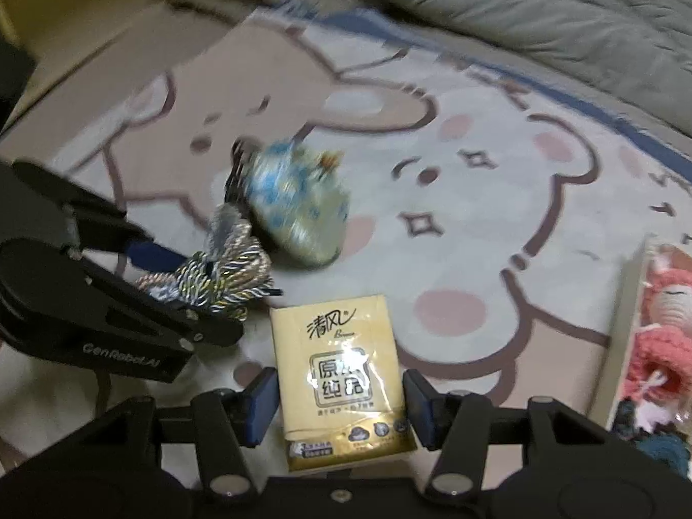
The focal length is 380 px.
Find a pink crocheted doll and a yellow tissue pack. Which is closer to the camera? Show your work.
Pink crocheted doll: pixel (666, 330), depth ≈ 18.5 cm
Yellow tissue pack: pixel (338, 362), depth ≈ 13.4 cm
Depths: 13.4 < 18.5
Answer: yellow tissue pack
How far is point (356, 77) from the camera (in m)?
0.41
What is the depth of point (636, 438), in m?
0.14
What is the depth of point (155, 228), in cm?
30.1
